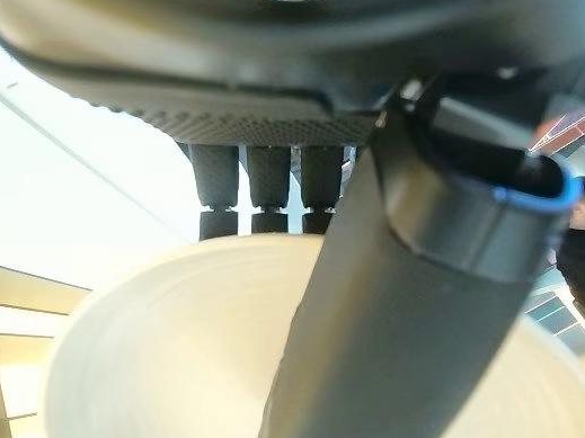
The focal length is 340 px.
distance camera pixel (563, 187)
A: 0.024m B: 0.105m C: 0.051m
C
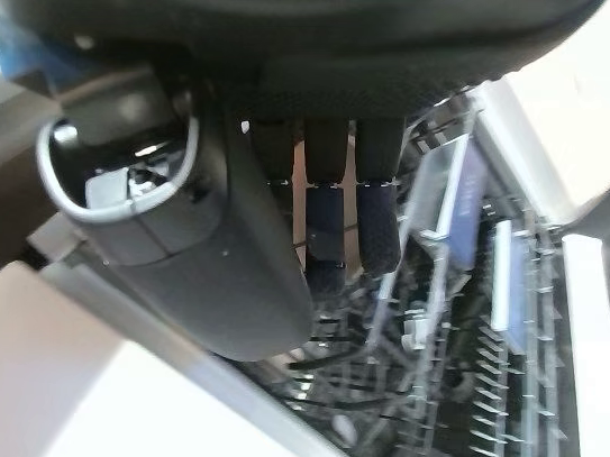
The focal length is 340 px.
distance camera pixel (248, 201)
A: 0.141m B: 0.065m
B
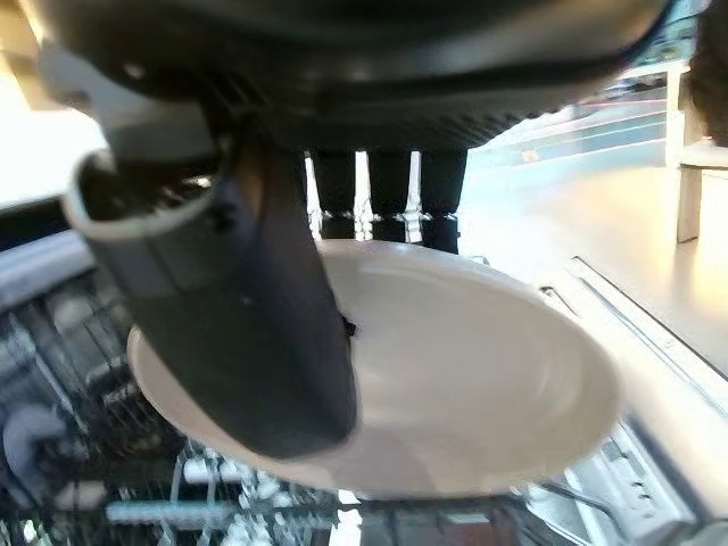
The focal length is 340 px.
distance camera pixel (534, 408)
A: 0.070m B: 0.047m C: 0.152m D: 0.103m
C
